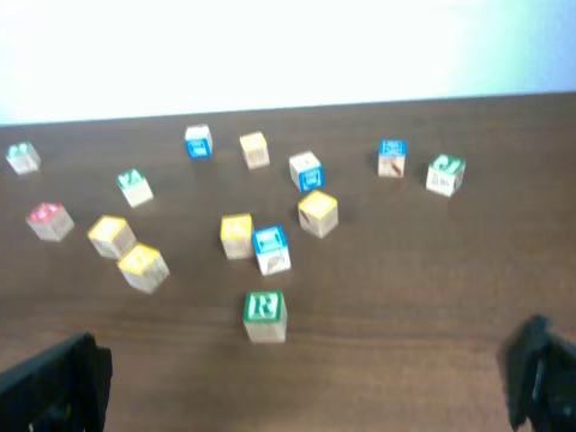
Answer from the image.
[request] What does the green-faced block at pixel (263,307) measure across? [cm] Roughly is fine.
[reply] Around 3 cm across.
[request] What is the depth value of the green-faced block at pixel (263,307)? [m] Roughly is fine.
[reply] Its depth is about 0.32 m.
